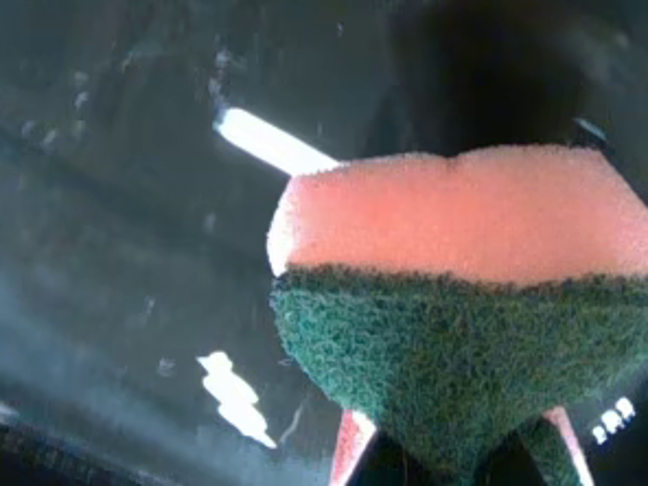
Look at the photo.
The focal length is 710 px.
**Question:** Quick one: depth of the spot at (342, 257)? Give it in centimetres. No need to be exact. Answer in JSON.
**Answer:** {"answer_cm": 8}

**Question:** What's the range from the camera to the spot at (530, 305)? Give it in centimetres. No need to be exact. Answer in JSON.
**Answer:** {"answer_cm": 7}

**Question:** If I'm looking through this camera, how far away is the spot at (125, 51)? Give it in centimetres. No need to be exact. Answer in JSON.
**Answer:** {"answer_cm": 13}

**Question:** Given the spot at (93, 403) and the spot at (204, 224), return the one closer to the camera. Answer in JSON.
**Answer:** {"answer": "spot at (204, 224)"}

